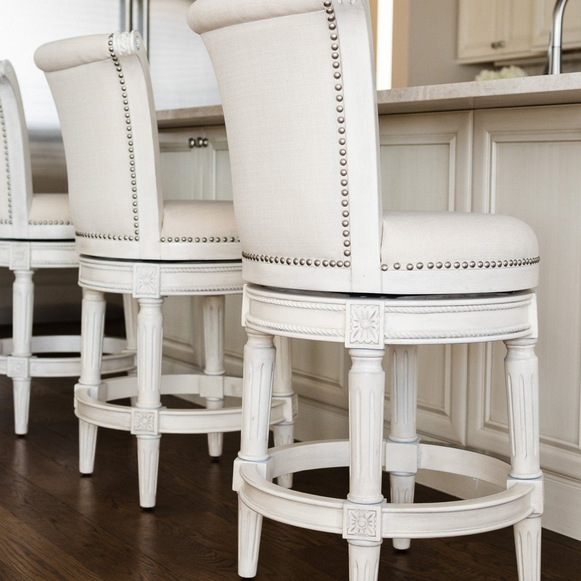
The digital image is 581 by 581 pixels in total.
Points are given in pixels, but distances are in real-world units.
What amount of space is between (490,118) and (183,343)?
1512 mm

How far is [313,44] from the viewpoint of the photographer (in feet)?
4.78

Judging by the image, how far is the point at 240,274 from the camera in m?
2.22

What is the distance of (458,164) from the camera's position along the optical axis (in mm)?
2192

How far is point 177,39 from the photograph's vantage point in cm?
447

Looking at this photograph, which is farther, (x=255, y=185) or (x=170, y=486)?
(x=170, y=486)

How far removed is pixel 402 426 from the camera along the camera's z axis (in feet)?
6.36

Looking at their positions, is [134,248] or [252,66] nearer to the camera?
[252,66]

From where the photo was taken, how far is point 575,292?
199cm

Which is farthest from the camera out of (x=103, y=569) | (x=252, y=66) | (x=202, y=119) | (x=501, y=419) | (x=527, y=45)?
(x=527, y=45)

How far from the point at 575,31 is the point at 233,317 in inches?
94.4

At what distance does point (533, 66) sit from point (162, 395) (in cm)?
276

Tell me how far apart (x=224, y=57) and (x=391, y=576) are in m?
0.92

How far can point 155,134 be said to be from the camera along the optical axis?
2.14 meters

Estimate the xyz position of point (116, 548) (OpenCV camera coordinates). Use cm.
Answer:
(-32, 47, 194)

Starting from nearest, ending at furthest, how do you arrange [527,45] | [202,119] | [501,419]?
[501,419]
[202,119]
[527,45]

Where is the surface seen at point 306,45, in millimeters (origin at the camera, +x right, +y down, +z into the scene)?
(22, -342, 1463)

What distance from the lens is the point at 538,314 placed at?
2.08 meters

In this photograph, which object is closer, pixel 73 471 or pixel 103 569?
pixel 103 569

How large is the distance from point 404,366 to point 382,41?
5.22 meters

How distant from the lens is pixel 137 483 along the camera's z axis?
2.38m

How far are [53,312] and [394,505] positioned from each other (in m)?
2.95

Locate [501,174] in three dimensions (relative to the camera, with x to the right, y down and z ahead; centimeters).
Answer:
(42, -23, 211)
